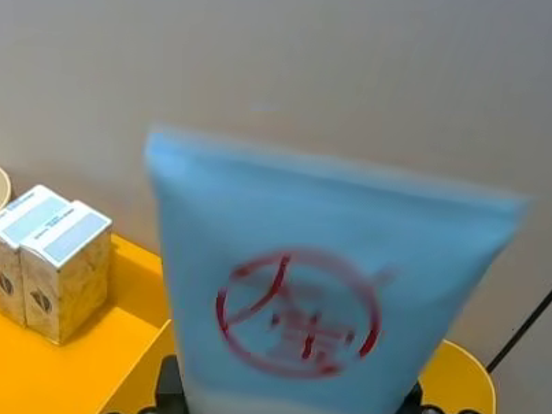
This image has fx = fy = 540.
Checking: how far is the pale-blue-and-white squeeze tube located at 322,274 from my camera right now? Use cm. I'd estimate 10 cm.
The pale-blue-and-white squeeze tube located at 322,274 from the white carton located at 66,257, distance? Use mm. It comes to 303 mm.
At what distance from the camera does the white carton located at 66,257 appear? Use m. The white carton located at 66,257 sits about 0.37 m away.
